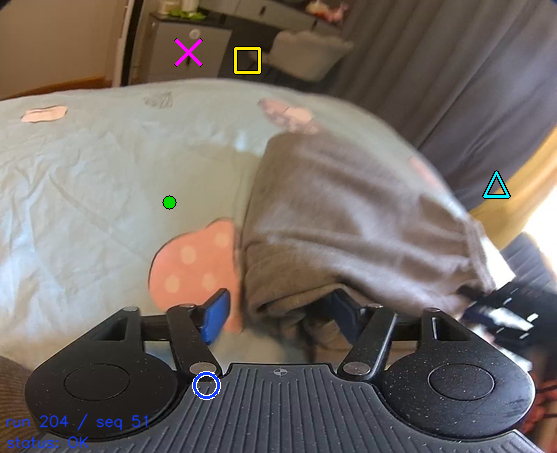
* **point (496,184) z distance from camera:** 1049 mm.
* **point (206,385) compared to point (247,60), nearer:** Point (206,385).
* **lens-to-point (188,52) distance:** 1056 mm.
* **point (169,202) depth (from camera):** 235 mm.
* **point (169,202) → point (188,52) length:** 1269 mm.
